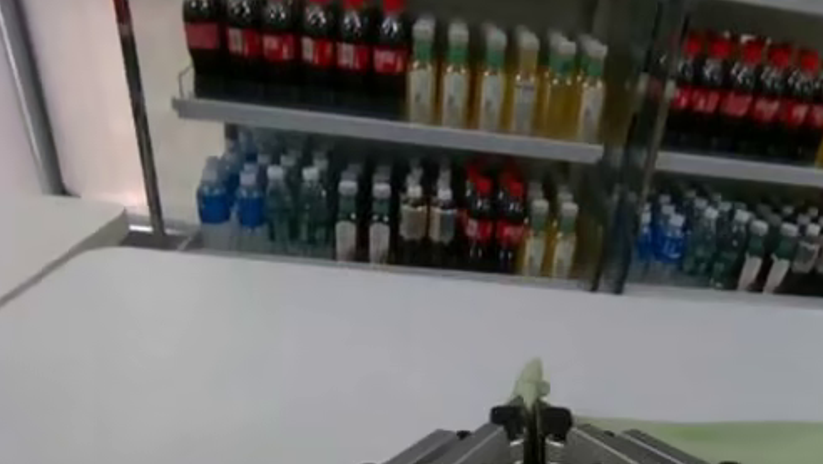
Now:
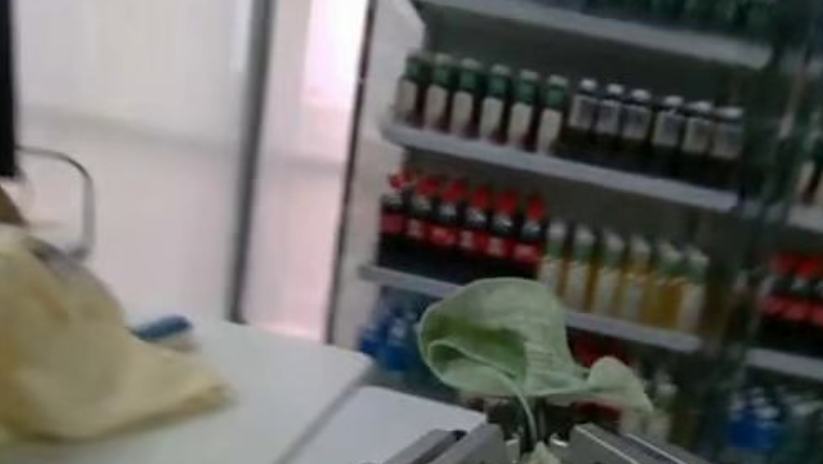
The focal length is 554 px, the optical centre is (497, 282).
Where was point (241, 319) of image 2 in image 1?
[67, 191]
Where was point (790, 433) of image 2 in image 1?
[698, 239]
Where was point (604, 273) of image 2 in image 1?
[487, 78]
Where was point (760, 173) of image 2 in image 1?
out of view
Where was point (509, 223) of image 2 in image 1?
[361, 23]
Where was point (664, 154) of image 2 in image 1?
out of view
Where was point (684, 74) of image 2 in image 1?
out of view
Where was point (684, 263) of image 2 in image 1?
[581, 57]
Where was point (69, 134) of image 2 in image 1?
out of view
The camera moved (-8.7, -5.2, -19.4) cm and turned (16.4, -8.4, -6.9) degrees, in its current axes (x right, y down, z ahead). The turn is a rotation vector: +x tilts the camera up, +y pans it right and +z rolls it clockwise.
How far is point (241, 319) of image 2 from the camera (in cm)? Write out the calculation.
Same point in image 1: (67, 191)
Lens distortion: small
Without the rotation = (67, 191) rotated by (-16.4, 8.4, 6.9) degrees = (193, 310)
Disparity in x = 193 - 241 = -48 px
Pixels from centre = 193 - 497 = -304 px
Depth = (focal length * move right - pixels from centre * move ahead) / disparity = (554 * (-8.7) - (-304) * (-19.4)) / (-48) = (-4819.8 - 5897.6) / (-48) = -10717.4 / (-48) = 223.3 cm
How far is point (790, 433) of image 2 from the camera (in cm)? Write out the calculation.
Same point in image 1: (698, 239)
Lens distortion: small
Without the rotation = (698, 239) rotated by (-16.4, 8.4, 6.9) degrees = (797, 434)
Disparity in x = 797 - 790 = 7 px, too small to triangulate
Estimated depth ~ 141.9 cm
